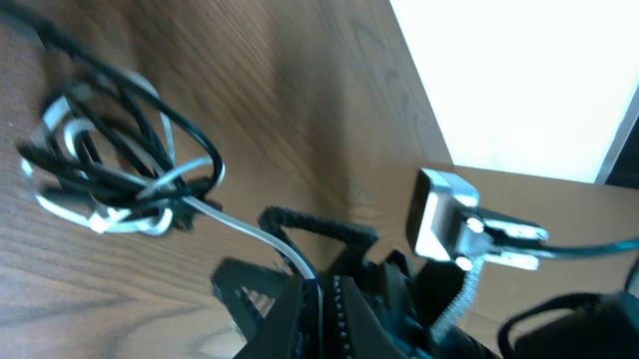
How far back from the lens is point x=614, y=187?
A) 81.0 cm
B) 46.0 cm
A
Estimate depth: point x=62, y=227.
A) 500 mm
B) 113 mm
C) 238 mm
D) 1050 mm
C
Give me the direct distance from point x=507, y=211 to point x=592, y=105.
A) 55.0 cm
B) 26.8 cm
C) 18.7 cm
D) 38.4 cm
D
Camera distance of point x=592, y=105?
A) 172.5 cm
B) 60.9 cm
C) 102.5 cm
B
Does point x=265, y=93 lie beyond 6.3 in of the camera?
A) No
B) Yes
B
